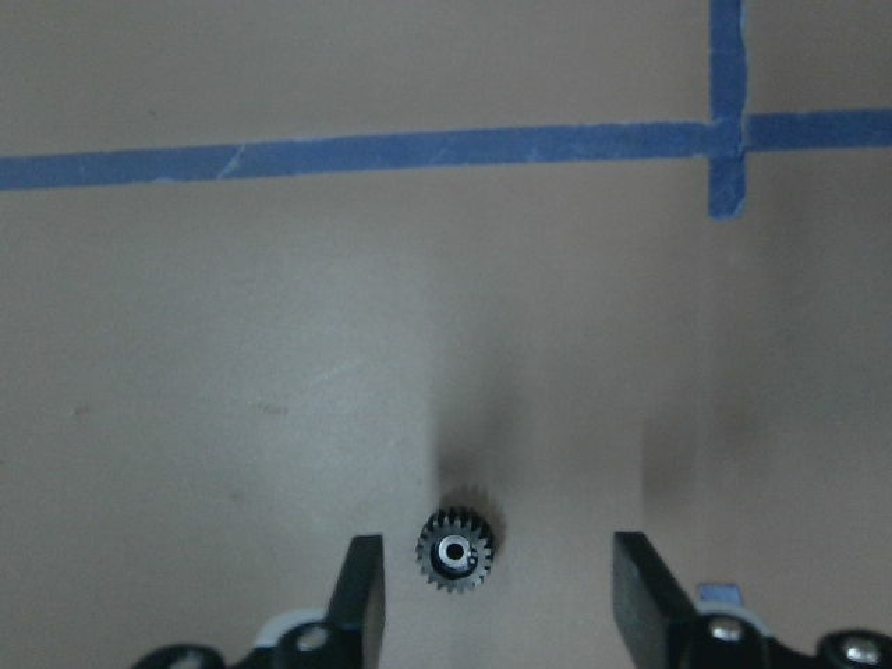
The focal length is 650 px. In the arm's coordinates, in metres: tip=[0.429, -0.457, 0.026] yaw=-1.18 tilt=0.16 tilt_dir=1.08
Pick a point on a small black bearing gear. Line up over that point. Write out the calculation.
Small black bearing gear: pixel (456, 542)
Where the gripper would land: (499, 536)
Offset right in the picture ≈ -0.012 m
Offset up in the picture ≈ 0.000 m
Picture right, in the arm's axes = (cos(yaw), sin(yaw)) = (cos(-1.18), sin(-1.18)) = (0.381, -0.925)
Picture up, in the arm's axes = (-sin(yaw), cos(yaw)) = (0.925, 0.381)
Move = offset right * picture right + offset up * picture up = -0.012 * (0.381, -0.925) + 0.000 * (0.925, 0.381) = (-0.005, 0.011) m
Target = tip + move = (0.429, -0.457) + (-0.005, 0.011) = (0.424, -0.446) m
Length of the move = sqrt((-0.005)^2 + 0.011^2) = 0.012 m
Lined up already (within 0.02 m)? 0.012 < 0.02, so yes
